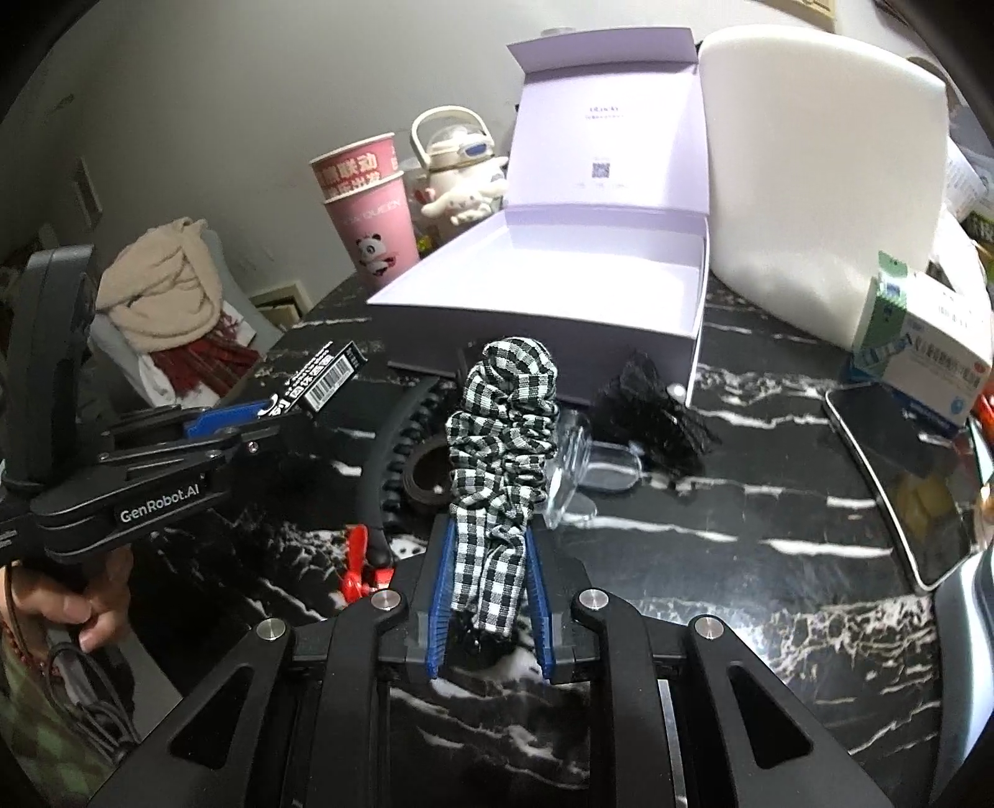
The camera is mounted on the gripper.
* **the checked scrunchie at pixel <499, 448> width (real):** 2.9 cm
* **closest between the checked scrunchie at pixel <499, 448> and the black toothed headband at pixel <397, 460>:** the checked scrunchie
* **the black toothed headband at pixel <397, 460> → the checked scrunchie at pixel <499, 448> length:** 10.3 cm
